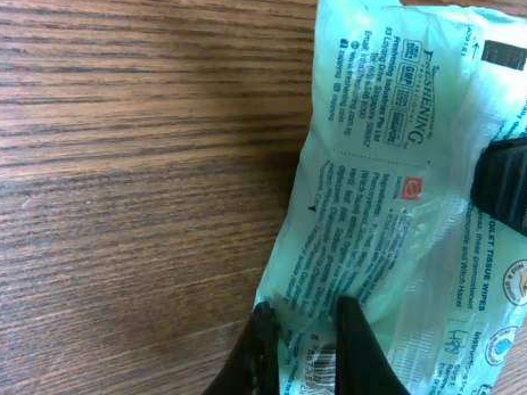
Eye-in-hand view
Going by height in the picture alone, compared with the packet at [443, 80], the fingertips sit lower.
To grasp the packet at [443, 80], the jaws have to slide right.
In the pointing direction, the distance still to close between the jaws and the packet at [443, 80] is 1.2 cm.
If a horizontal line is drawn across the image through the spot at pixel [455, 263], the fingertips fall below it.
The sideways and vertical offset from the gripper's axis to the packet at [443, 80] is 2.9 cm to the right and 5.8 cm up.
